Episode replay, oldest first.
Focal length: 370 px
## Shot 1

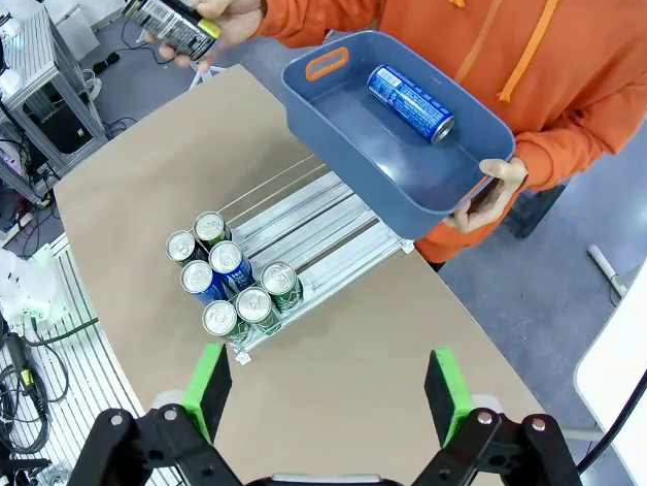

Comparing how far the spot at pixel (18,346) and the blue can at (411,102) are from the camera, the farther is the spot at pixel (18,346).
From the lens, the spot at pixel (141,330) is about 0.644 metres away.
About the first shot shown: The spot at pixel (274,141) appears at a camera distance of 0.792 metres.
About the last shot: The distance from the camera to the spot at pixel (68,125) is 1.704 metres.
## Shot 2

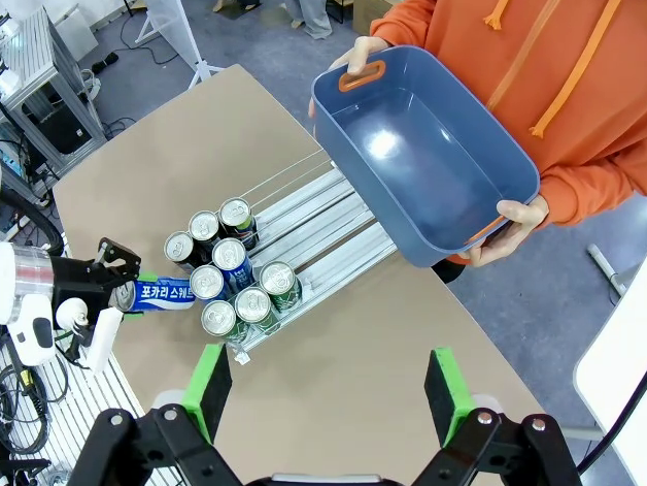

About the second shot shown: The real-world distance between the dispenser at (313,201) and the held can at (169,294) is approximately 0.339 metres.
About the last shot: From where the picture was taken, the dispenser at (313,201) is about 0.727 metres away.
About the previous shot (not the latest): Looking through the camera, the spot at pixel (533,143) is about 0.438 metres away.
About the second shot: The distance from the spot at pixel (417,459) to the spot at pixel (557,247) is 1.554 metres.
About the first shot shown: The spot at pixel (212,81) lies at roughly 0.876 metres from the camera.
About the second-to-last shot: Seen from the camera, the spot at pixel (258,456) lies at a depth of 0.559 metres.
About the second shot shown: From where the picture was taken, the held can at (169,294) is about 0.509 metres away.
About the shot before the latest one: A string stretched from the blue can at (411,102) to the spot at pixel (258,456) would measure 0.614 metres.
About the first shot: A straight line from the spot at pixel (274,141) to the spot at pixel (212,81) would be 0.282 metres long.
